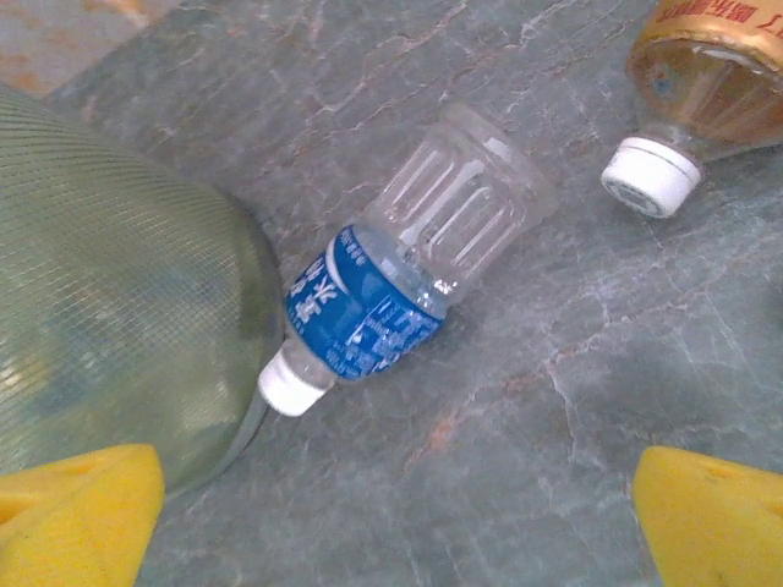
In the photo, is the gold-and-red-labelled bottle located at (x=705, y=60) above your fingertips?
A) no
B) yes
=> B
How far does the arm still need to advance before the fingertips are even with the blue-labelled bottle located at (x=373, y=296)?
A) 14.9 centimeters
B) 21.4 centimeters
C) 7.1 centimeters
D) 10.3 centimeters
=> D
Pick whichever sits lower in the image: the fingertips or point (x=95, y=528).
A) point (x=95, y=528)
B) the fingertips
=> A
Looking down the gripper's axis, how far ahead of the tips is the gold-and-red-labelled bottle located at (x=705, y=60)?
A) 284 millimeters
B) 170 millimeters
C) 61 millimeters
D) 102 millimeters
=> D
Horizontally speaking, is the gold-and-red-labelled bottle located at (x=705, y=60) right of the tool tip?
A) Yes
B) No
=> A
